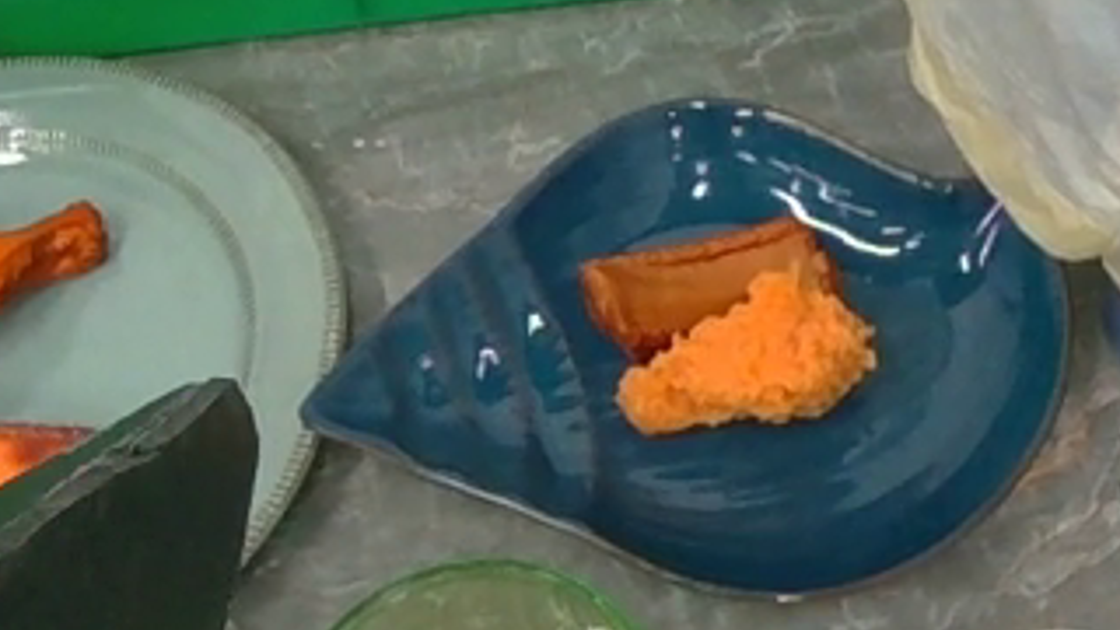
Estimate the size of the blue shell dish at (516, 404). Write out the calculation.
Physical size ≈ 17.0 cm
Edge pixels: (469, 237), (1026, 464)
Apparent size = √((1026 - 469)² + (464 - 237)²) = 601 px
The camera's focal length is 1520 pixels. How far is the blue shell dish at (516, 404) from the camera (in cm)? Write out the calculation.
Distance = focal length · physical size / apparent size = 1520 · 17.0 / 601 = 43.0 cm
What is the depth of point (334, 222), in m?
0.483
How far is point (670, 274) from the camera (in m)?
0.444
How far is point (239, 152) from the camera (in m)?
0.475
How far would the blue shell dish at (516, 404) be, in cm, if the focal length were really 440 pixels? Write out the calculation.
Distance = focal length · physical size / apparent size = 440 · 17.0 / 601 = 12.4 cm
